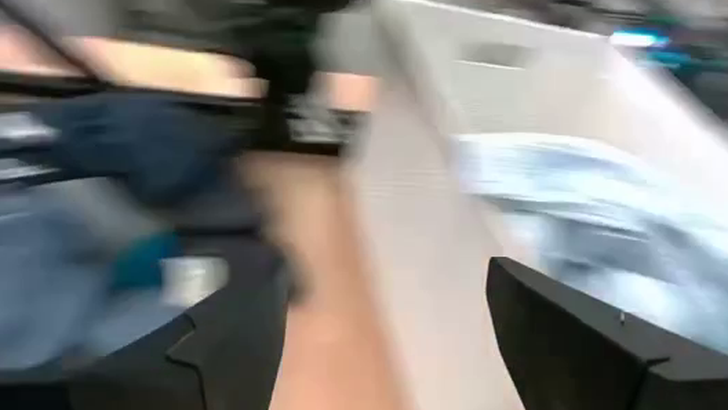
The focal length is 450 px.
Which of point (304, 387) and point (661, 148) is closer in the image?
point (304, 387)

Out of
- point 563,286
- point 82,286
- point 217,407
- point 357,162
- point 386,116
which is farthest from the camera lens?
point 357,162

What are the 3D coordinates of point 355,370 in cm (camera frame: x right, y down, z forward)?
(-0.8, 14.8, 39.8)

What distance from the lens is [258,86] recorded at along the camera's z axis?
0.486 meters

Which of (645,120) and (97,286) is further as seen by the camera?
(645,120)

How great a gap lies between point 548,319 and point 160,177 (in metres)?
0.349

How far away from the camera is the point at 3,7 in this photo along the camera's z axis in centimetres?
37.8

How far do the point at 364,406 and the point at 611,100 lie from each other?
0.430m

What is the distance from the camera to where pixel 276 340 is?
9.2 cm

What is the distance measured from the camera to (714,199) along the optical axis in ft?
1.358

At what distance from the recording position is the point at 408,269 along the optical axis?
369mm

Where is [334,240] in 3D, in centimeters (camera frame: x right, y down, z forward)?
(-3.3, 3.9, 48.7)

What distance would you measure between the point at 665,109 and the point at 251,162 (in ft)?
1.466

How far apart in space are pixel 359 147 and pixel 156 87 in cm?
26.1

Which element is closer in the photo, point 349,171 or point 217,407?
point 217,407

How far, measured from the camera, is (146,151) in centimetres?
36.0

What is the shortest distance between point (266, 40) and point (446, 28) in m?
0.175

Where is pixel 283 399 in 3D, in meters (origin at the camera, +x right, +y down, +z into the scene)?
(-0.066, 0.160, 0.362)

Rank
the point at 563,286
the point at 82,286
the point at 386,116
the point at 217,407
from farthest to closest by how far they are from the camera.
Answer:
the point at 386,116, the point at 82,286, the point at 563,286, the point at 217,407

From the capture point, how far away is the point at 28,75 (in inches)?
18.86

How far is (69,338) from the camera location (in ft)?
0.998

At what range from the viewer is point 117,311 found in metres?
0.321

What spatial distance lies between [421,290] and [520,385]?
0.845 feet
